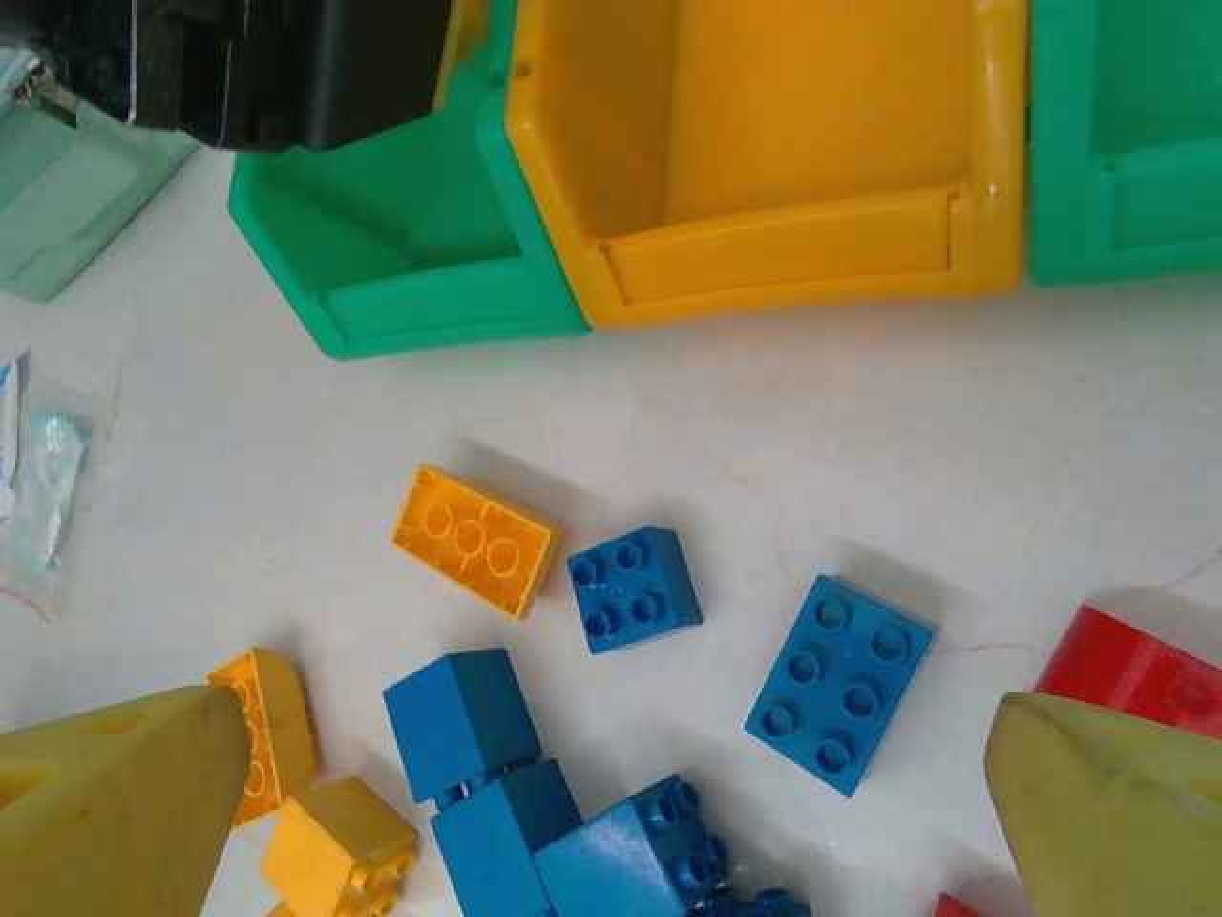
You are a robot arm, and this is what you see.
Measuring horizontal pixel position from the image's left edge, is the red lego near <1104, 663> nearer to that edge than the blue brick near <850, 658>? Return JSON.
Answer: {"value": "no"}
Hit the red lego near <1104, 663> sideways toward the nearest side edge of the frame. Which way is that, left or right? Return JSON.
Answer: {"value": "right"}
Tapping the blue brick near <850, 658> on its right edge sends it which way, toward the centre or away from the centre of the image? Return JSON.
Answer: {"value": "toward the centre"}
